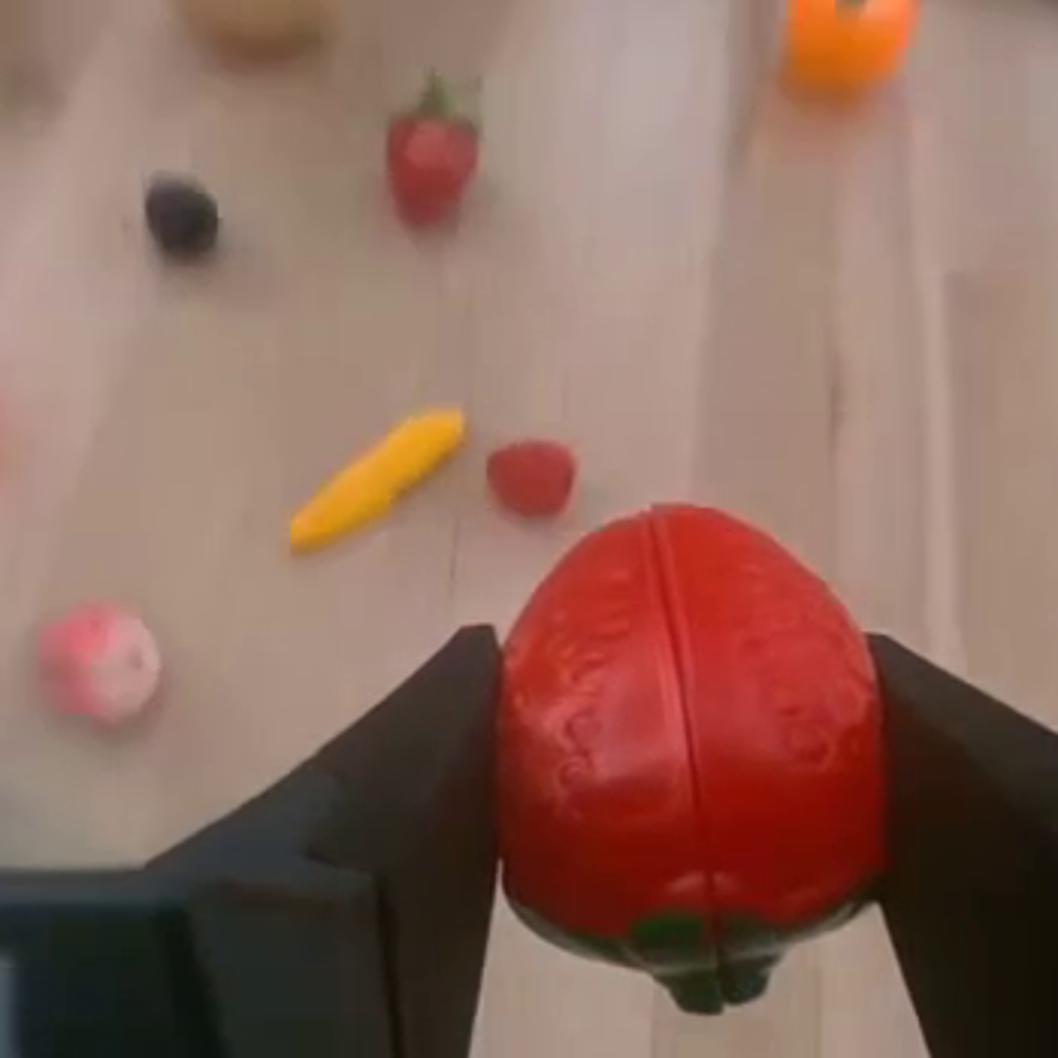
**Between the red strawberry at [436, 134] and the red fruit at [530, 467], which one has the shorter length in reality?
A) the red fruit B) the red strawberry**
A

**In image coordinates, must the red strawberry at [436, 134] move up or down to reach the red fruit at [530, 467]?
A) up B) down**
B

